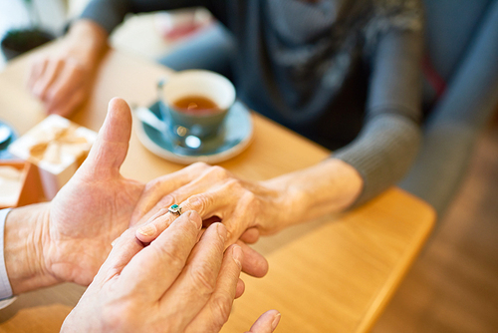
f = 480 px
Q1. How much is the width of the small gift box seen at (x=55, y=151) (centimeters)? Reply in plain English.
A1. The small gift box seen at (x=55, y=151) is roughly 7.3 centimeters across.

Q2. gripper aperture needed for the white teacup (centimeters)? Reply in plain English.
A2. The real width of the white teacup is roughly 10.1 centimeters.

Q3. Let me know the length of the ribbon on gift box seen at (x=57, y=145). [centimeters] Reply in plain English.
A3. The longest measurement of the ribbon on gift box seen at (x=57, y=145) is around 7.0 centimeters.

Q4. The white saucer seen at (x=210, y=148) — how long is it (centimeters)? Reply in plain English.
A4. The real-world length of the white saucer seen at (x=210, y=148) comes to approximately 15.5 centimeters.

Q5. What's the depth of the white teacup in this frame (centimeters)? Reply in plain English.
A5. Relative to the camera, the white teacup sits at a depth of 65.2 centimeters.

